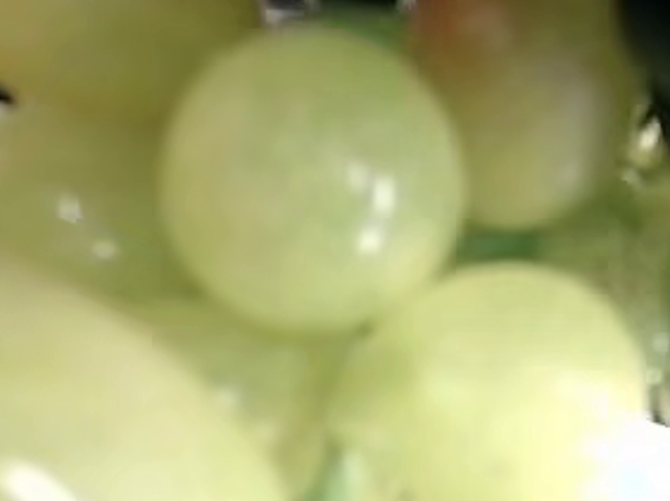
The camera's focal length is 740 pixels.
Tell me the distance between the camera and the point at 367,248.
approximately 0.07 metres
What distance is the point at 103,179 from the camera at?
approximately 0.08 metres
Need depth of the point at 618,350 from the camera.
approximately 0.07 metres
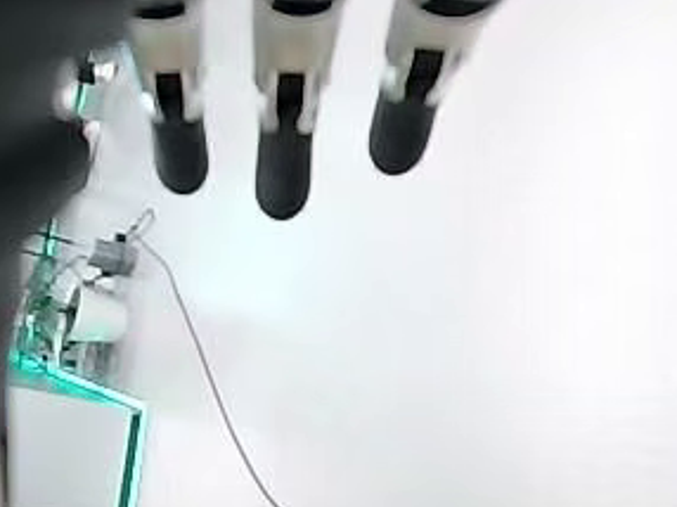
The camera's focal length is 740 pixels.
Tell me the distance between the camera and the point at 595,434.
approximately 0.86 metres
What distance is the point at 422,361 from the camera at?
approximately 1.09 metres
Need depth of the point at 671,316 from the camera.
approximately 0.84 metres
